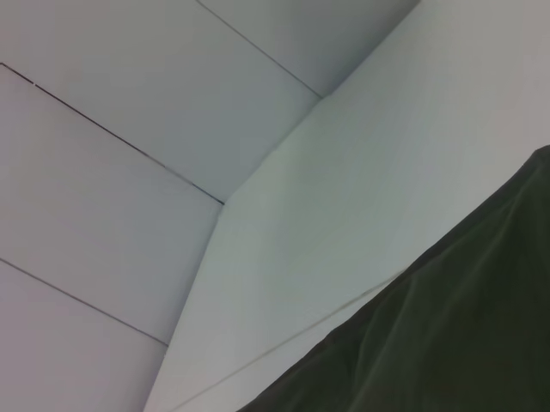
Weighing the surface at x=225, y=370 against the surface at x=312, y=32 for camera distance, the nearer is the surface at x=225, y=370.
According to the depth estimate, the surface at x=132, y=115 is 43.9 inches from the camera.
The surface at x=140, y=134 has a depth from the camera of 45.2 inches.
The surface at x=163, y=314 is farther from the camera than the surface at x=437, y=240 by 24.5 inches.
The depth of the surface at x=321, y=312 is 22.2 inches.
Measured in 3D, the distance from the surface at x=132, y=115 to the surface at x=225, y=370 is 24.8 inches.
